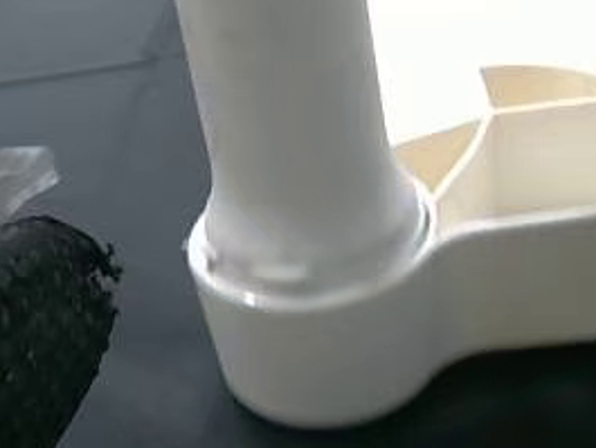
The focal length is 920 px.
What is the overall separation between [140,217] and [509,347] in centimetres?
13.2

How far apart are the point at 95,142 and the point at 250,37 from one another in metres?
0.193

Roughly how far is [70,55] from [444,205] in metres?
0.276

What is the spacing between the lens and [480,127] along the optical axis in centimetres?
20.2

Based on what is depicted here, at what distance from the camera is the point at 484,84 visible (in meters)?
0.238

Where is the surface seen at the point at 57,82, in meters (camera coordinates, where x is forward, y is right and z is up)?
(0.395, -0.102, 0.062)

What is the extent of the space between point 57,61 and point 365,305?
0.927 ft

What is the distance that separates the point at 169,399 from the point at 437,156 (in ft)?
0.269

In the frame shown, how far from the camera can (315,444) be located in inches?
7.59

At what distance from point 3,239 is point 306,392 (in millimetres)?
112

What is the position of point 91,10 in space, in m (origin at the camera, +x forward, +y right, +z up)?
(0.477, -0.107, 0.113)

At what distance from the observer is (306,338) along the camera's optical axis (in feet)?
0.602

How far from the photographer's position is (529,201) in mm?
205

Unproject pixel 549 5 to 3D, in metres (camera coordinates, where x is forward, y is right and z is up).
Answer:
(0.329, 0.093, 0.081)

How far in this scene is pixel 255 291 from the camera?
18.5 cm

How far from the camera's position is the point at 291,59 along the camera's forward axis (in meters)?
0.158

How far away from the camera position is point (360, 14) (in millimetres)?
161

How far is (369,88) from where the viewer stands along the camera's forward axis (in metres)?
0.166
